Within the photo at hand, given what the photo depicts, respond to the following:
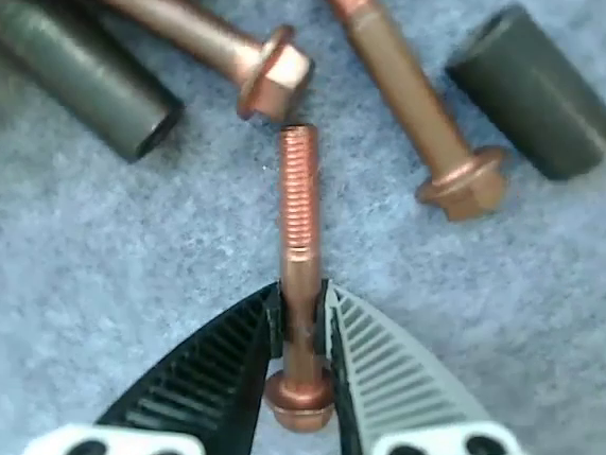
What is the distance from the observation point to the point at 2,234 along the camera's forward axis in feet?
0.398

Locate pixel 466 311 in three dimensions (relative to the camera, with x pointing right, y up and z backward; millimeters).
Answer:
(41, -21, -120)

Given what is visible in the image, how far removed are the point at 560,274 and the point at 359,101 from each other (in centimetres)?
6.4

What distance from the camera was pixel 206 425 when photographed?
8.1cm

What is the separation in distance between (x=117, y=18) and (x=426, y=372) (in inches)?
3.79

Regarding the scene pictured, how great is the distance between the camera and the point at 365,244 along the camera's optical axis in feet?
0.379

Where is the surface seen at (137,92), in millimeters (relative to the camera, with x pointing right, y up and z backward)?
(-32, 26, -94)

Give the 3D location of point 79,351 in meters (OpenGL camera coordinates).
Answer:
(-0.061, -0.034, -0.132)

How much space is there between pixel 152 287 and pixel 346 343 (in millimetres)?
54

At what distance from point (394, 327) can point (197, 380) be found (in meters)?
0.042

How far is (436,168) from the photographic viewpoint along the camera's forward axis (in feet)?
0.319

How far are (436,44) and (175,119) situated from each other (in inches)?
2.26

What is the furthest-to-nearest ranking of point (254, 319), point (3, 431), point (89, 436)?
point (3, 431), point (254, 319), point (89, 436)

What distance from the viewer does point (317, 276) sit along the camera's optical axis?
0.375 feet

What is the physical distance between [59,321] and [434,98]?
0.109 meters

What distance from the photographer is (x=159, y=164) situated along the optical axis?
11.3 centimetres

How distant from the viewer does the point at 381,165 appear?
0.357 feet

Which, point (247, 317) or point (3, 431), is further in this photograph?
point (3, 431)

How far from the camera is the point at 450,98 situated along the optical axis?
4.05 inches

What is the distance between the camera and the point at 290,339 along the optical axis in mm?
118

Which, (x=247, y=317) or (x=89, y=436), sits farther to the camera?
(x=247, y=317)

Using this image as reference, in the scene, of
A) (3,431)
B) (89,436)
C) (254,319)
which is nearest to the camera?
(89,436)

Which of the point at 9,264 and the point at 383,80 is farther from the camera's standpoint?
the point at 9,264
